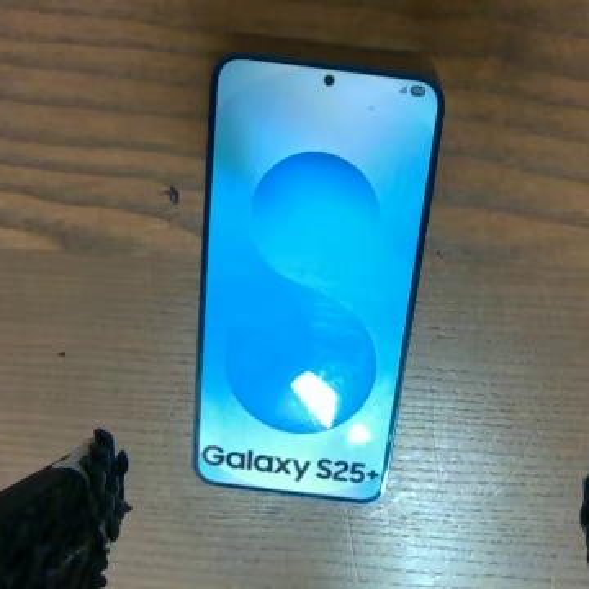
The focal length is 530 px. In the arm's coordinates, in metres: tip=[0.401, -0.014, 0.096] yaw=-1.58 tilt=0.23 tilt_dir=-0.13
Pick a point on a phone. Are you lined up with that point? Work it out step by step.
Phone: at (323, 130)
Where the gripper would land: (347, 328)
Gap right in the image: about -0.009 m
Gap up in the image: about 0.068 m
Image right, in the arm's axes = (cos(yaw), sin(yaw)) = (cos(-1.58), sin(-1.58)) = (-0.009, -1.000)
Image up, in the arm's axes = (-sin(yaw), cos(yaw)) = (1.000, -0.009)
Move = gap right * image right + gap up * image up = -0.009 * (-0.009, -1.000) + 0.068 * (1.000, -0.009) = (0.068, 0.008) m
New position = tip + move = (0.401, -0.014) + (0.068, 0.008) = (0.469, -0.006) m
Distance to move = sqrt(0.068^2 + 0.008^2) = 0.068 m
Lined up (within 0.02 m)? 0.068 >= 0.02, so no
